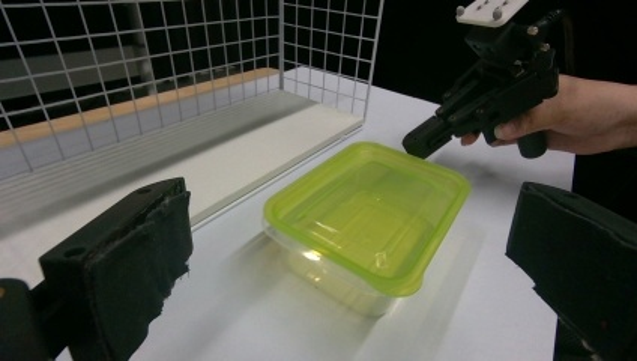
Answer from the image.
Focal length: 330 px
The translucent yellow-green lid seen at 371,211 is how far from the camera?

11.6 inches

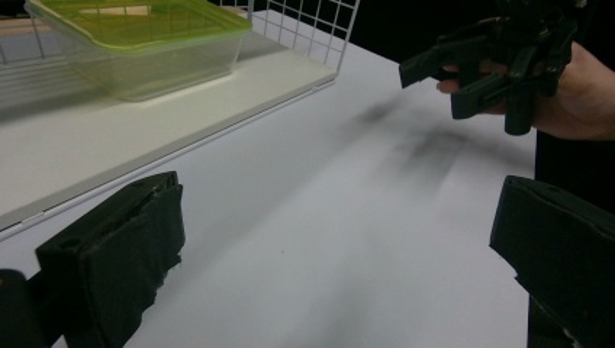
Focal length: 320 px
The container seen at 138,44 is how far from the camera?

8.5 inches

